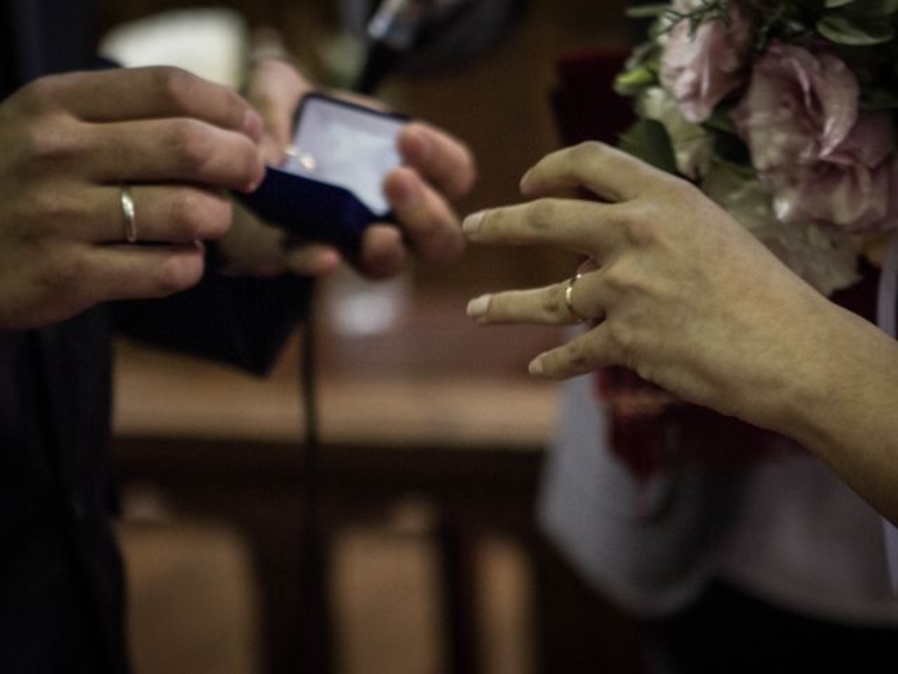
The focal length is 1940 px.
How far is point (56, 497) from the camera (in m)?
0.836
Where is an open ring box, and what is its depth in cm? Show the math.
Location: (331, 173)
Edges: (291, 232), (375, 111)
Apparent size = √((375 − 291)² + (232 − 111)²) = 147 px
Actual size ≈ 6.8 cm
Depth = focal length × actual size / apparent size = 1940 × 6.8 / 147 = 89.7 cm
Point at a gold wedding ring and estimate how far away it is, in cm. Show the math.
Location: (129, 215)
Edges: (125, 186), (132, 242)
Apparent size = √((132 − 125)² + (242 − 186)²) = 56 px
Actual size ≈ 2.2 cm
Depth = focal length × actual size / apparent size = 1940 × 2.2 / 56 = 76.2 cm
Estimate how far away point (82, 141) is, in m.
0.735
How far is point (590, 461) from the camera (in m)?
1.012
